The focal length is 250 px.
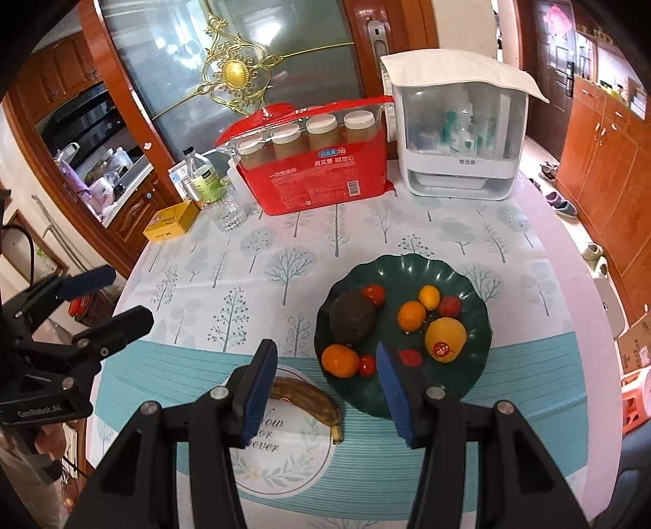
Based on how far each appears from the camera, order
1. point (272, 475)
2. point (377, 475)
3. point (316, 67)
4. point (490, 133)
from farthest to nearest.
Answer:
1. point (316, 67)
2. point (490, 133)
3. point (272, 475)
4. point (377, 475)

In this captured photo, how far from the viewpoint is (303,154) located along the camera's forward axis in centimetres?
40.7

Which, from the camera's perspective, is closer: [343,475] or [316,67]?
[343,475]

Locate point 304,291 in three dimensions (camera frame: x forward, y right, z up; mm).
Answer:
(412, -37, -20)

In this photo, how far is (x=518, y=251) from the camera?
353 millimetres

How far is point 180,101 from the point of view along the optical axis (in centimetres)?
46.9

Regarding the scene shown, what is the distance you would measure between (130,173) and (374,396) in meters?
1.871

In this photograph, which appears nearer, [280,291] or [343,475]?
[343,475]

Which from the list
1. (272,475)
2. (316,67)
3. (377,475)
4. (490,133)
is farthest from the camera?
(316,67)

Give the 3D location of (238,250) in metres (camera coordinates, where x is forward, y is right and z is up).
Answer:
(0.512, -0.191, 0.063)

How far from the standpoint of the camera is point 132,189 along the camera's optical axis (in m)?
1.176

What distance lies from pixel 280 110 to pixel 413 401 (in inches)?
18.37

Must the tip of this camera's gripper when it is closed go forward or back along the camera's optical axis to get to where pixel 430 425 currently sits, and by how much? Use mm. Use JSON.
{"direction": "back", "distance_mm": 64}

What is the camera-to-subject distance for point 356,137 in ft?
1.262

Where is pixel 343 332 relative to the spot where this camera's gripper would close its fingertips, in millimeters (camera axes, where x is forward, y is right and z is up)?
(179, 20, -30)

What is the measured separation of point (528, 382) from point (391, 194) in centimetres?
44.6

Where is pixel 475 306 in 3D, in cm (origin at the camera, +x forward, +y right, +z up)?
(30.2, 20.9, -3.7)

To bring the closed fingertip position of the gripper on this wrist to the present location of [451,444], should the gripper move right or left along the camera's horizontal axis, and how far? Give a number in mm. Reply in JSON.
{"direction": "right", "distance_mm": 34}

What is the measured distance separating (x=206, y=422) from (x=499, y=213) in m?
0.557

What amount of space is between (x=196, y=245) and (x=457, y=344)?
0.595 metres

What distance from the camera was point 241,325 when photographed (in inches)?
15.80

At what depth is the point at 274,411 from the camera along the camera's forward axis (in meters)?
0.308

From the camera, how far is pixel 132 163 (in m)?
1.207

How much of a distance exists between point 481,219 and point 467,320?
23.8 centimetres

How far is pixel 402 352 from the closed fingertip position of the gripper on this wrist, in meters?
0.189

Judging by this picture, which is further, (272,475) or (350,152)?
(350,152)

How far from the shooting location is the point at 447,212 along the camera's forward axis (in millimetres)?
441
